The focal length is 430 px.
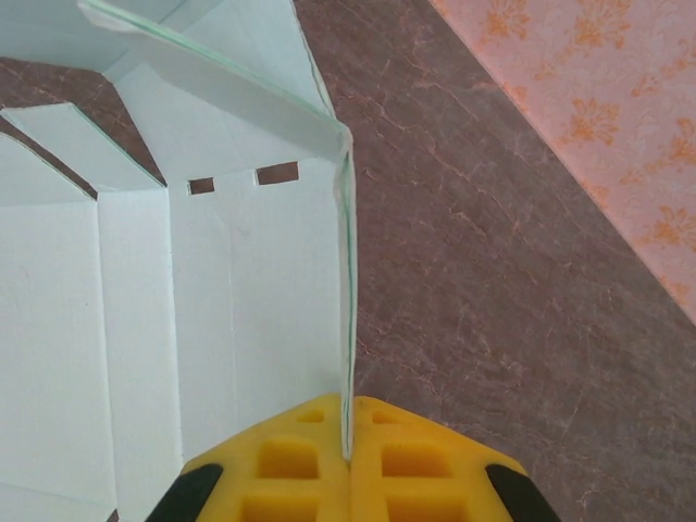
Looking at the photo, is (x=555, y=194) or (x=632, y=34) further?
(x=555, y=194)

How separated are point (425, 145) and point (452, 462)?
366mm

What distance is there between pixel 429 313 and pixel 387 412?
0.278 meters

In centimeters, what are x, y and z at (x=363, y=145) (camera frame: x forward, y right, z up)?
(37.6, 1.0, 9.9)

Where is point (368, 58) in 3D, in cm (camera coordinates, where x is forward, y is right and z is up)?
(40.5, 1.5, 19.1)

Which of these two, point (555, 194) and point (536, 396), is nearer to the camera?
point (536, 396)

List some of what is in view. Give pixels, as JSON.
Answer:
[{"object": "paper box", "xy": [218, 284]}]

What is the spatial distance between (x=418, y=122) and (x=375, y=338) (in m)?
0.210

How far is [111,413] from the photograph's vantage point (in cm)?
19.1

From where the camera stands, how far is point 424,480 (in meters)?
0.060

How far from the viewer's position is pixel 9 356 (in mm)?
195

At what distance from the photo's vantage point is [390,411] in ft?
0.272

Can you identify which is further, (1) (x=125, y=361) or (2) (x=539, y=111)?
(2) (x=539, y=111)

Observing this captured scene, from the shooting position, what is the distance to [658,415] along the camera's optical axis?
40.8 centimetres

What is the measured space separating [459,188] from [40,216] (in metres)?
0.324

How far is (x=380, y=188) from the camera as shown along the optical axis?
370 millimetres

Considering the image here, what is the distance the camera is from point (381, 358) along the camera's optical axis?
330 mm

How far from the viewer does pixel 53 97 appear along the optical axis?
0.300 m
